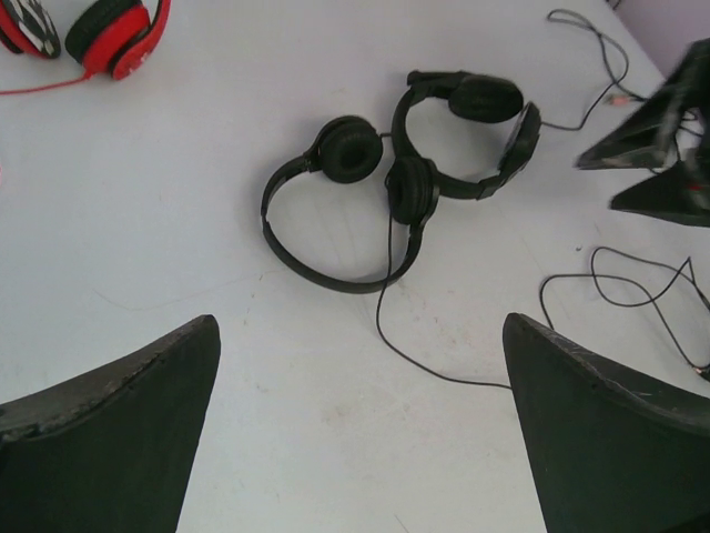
### To bring the ear cup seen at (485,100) toward the padded headset seen at (344,154), should the gripper drag it rightward in the image?
(A) yes
(B) no
B

### Which sideways nudge to the ear cup is the risky one with the padded headset seen at (344,154) nearby, right or left from the camera's view?
(A) left
(B) right
A

### Which is nearer to bumping into the top border of the picture: the padded headset seen at (344,154) or the red headset seen at (112,38)?
(A) the padded headset
(B) the red headset
B

